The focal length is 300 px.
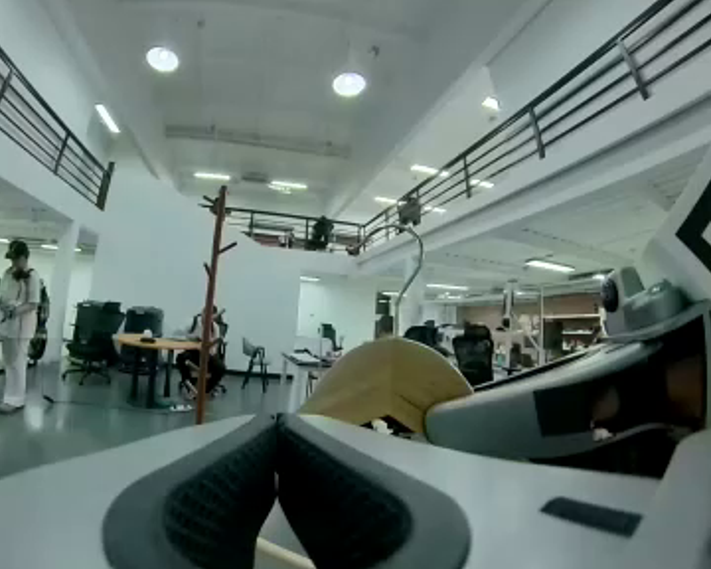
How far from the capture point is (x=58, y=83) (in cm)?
270.3

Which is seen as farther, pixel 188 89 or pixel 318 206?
pixel 318 206

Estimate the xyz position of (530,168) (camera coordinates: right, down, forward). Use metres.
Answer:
(2.132, -1.323, 3.369)

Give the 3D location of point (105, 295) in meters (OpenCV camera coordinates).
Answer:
(-4.578, 0.253, 4.292)

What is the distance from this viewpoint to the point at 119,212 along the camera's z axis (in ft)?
14.84

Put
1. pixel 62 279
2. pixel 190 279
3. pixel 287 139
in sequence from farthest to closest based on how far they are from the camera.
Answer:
1. pixel 287 139
2. pixel 190 279
3. pixel 62 279

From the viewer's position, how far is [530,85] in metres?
3.57

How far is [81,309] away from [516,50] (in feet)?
26.01

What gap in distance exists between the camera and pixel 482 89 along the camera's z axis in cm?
532.8

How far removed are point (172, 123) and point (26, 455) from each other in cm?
804.4

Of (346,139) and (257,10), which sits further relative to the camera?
(346,139)

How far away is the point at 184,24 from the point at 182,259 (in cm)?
456.8

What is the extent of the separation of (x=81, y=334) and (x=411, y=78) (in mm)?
7985

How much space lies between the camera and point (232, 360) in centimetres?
533.5

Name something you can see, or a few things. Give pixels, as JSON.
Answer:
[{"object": "coat stand", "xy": [210, 301]}]

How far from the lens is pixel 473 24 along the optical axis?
3.96 metres

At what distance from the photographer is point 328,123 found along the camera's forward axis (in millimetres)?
7117

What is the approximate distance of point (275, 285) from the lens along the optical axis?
586.2cm
